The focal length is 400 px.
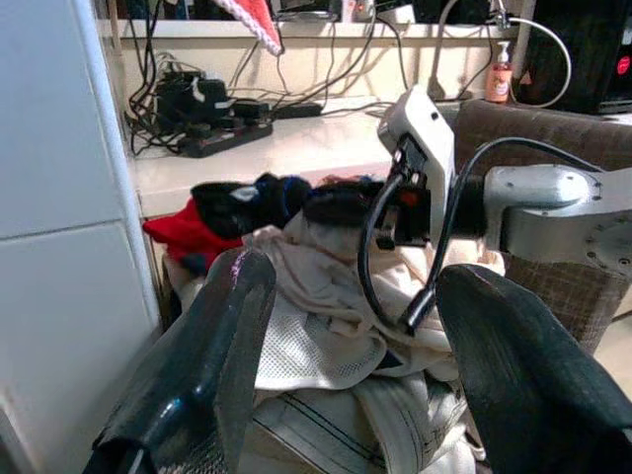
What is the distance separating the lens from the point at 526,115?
24.96 inches

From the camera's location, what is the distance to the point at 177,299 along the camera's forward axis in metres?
0.404

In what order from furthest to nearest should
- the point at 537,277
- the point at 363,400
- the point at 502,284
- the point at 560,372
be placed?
the point at 537,277
the point at 363,400
the point at 502,284
the point at 560,372

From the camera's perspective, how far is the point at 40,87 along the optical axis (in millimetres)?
265

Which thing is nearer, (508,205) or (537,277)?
(508,205)

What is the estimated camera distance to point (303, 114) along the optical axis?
1055 mm

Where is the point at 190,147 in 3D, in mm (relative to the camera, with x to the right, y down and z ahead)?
(-240, -171, 744)

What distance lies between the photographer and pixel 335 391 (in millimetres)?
342

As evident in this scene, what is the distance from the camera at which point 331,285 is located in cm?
33.8

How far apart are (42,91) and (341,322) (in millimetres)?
273

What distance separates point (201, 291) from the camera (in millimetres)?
77

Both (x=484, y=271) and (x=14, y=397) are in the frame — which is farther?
(x=14, y=397)

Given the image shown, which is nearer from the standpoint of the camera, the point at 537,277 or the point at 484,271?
the point at 484,271

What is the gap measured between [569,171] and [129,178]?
0.329 meters

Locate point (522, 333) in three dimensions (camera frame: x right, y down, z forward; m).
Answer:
(0.034, 0.016, 0.067)

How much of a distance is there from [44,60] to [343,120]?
0.815m

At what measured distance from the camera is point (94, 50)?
10.75 inches

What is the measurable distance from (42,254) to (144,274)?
0.079 m

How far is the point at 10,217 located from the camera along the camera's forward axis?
11.21 inches

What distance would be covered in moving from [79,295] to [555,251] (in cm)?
36.4

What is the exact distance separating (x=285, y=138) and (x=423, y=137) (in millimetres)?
656

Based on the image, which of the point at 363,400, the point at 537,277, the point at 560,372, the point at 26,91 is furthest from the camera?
the point at 537,277

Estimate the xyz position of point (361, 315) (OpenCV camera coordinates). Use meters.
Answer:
(0.036, 0.064, 0.339)
